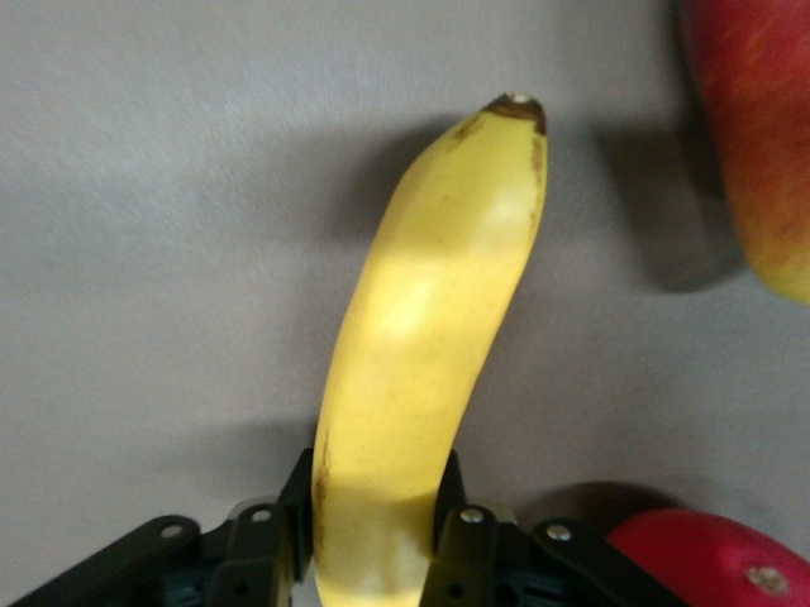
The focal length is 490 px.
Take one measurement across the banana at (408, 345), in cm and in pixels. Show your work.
Real span ≈ 3.5 cm
Edges: (342, 324), (480, 368)
Span in the image = √((480 - 342)² + (368 - 324)²) = 145 px
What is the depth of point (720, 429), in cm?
16.4
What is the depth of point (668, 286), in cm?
15.0
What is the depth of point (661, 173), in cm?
14.0
